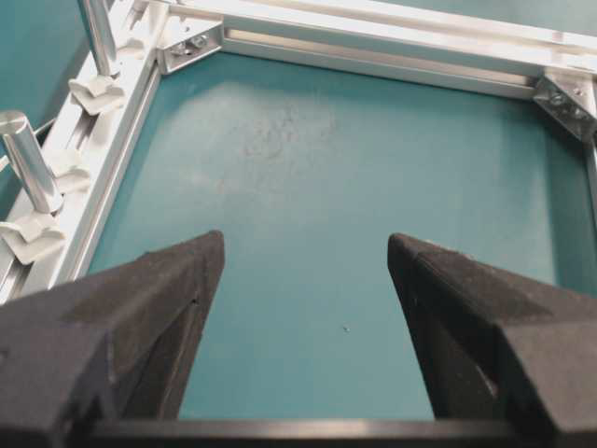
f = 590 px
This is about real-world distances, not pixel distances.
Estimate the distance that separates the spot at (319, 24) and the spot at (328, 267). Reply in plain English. They're about 5.4 in apart.
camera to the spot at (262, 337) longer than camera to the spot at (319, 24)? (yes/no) No.
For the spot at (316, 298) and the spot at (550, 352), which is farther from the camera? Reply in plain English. The spot at (316, 298) sits farther back.
